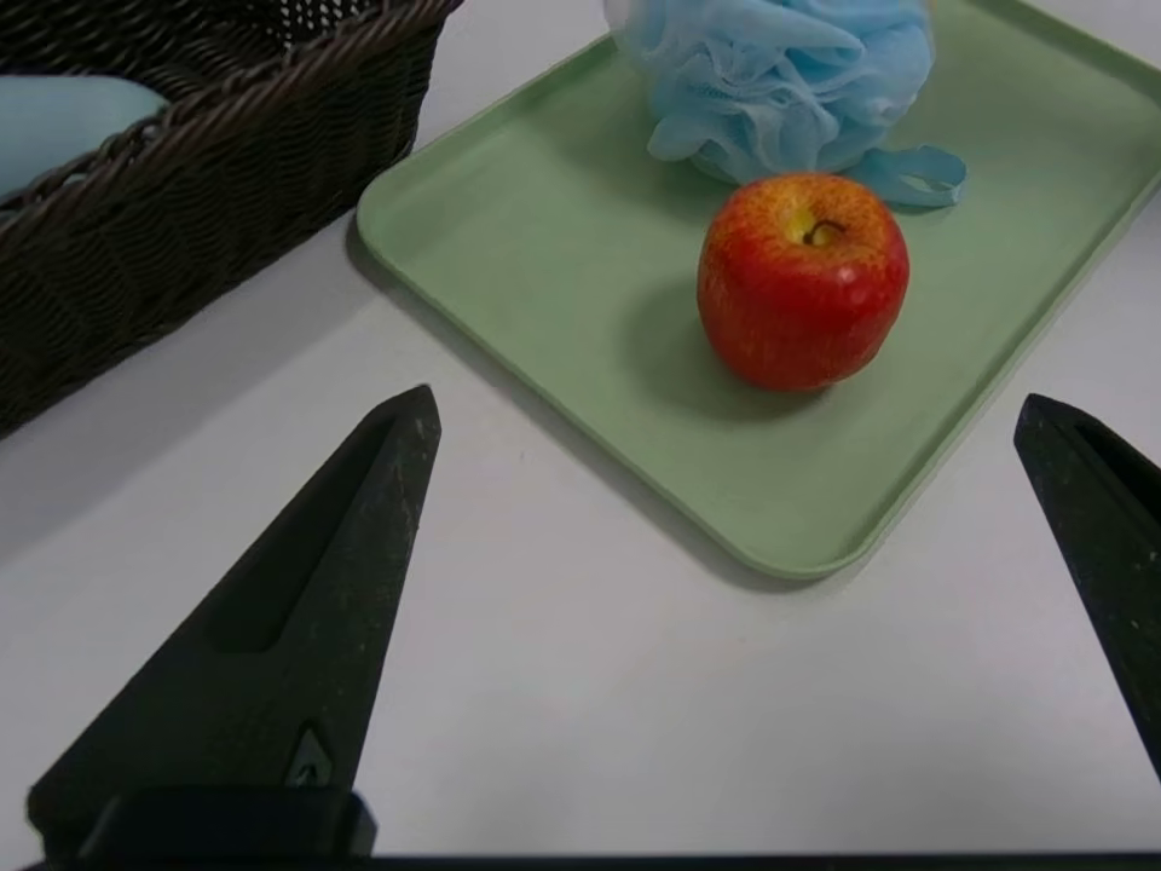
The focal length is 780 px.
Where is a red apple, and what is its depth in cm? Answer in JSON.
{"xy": [802, 281], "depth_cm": 26.5}
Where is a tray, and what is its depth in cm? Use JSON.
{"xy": [570, 278], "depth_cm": 34.4}
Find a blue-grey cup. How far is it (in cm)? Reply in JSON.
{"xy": [1, 146], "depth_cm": 26.3}
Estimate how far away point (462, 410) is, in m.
0.311
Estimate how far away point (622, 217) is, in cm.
36.5
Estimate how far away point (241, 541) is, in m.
0.279
